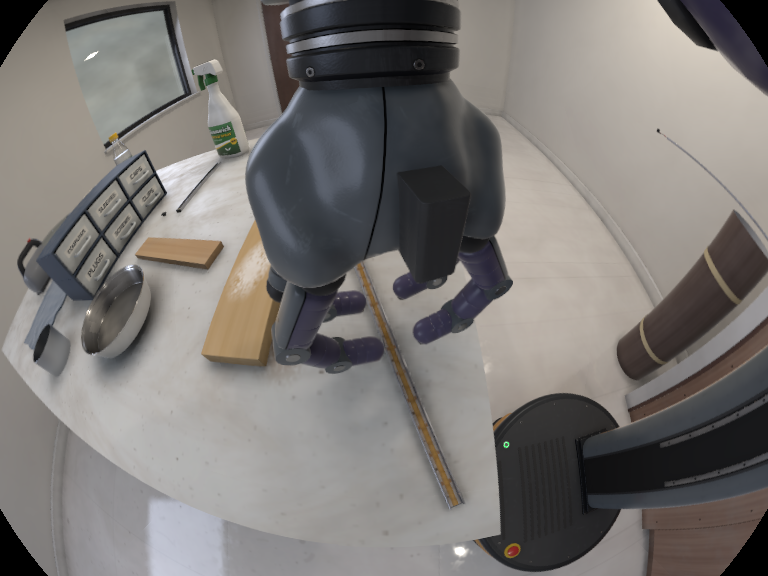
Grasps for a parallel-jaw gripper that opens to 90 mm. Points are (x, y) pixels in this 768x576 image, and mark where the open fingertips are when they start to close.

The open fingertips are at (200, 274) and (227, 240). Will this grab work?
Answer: No

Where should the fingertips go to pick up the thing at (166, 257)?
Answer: [[158, 269], [183, 236]]

